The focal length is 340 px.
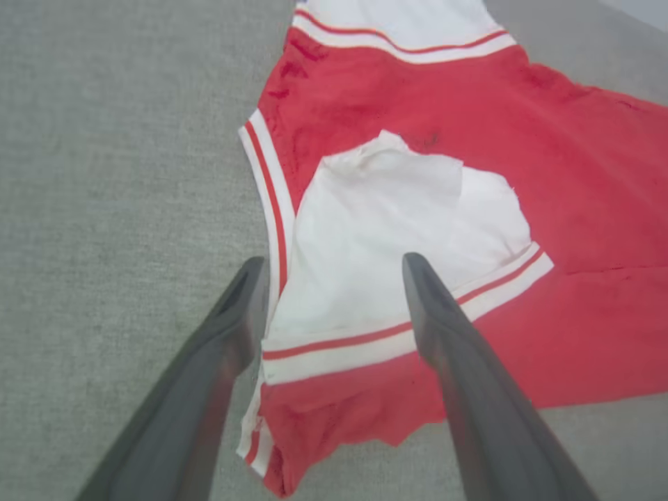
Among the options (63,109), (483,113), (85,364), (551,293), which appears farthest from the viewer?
(483,113)

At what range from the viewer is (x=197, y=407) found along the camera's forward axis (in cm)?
6.3

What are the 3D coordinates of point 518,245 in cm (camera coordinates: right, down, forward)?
(10.6, -0.3, 18.9)

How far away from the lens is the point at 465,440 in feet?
0.21

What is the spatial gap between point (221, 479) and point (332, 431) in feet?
0.17

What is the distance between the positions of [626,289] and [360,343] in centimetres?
18.5

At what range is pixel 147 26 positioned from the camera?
193 millimetres

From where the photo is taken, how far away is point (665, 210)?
0.24m

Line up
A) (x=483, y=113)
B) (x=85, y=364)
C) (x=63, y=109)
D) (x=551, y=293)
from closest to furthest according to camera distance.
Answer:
(x=85, y=364) < (x=63, y=109) < (x=551, y=293) < (x=483, y=113)

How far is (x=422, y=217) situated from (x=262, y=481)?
0.483 ft

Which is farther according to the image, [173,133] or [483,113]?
[483,113]

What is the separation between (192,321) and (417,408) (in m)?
0.11

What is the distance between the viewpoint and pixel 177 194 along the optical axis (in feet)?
0.55

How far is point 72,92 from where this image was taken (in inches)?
6.75

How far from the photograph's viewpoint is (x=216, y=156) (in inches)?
6.95

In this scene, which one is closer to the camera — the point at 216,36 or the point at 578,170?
the point at 216,36

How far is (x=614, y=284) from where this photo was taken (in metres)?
0.21

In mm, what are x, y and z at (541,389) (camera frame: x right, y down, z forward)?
(118, 79, 188)

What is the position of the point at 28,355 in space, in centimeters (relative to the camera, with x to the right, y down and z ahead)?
(-12.2, 4.2, 13.9)

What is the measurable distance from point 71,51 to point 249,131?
0.10m

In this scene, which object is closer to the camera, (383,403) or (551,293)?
(383,403)

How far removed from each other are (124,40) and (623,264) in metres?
0.34

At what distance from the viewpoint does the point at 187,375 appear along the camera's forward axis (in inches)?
2.65
